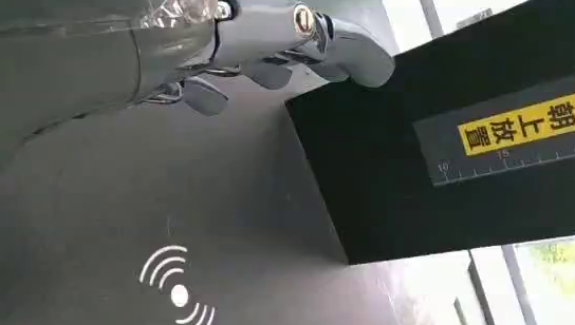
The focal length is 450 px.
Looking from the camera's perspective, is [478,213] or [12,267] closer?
[12,267]

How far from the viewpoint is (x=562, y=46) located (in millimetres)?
253

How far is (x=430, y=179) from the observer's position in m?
0.31

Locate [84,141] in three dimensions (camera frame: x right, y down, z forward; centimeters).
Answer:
(-9.4, -0.9, 21.0)

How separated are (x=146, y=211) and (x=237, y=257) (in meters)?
0.07

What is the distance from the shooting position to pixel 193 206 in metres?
0.25

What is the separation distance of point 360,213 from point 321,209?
3.1 centimetres

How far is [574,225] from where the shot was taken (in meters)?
0.27

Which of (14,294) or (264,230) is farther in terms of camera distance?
(264,230)

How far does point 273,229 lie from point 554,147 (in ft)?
0.59

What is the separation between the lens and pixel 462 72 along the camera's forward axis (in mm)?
283

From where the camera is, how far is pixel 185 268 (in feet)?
0.77

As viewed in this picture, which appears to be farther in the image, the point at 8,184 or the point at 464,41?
the point at 464,41

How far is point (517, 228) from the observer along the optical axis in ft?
0.95

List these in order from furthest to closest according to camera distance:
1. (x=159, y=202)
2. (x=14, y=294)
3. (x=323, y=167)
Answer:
(x=323, y=167)
(x=159, y=202)
(x=14, y=294)

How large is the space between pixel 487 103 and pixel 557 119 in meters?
0.04

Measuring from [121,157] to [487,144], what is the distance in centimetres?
21.8

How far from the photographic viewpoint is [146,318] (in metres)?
0.21

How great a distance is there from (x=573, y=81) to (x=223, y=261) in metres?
0.22

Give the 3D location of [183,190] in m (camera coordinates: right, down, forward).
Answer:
(-0.058, 0.016, 0.250)

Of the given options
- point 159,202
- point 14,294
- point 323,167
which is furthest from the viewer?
point 323,167

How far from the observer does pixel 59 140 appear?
0.20 metres

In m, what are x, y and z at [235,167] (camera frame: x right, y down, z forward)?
(-0.034, 0.004, 0.291)
